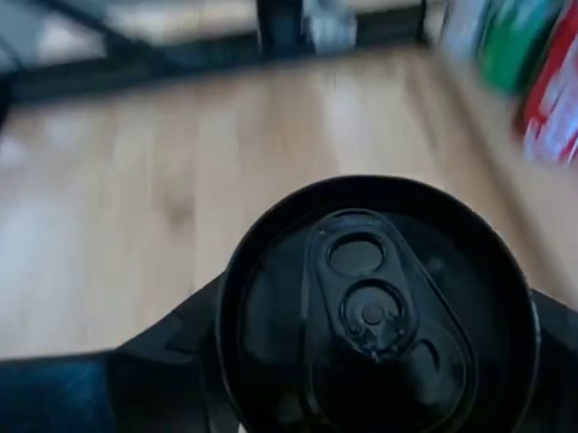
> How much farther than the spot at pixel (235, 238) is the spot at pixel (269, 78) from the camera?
~11.7cm.
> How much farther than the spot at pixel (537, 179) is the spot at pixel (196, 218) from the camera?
~7.7cm.
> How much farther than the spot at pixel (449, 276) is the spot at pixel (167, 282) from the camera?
~26.9cm.
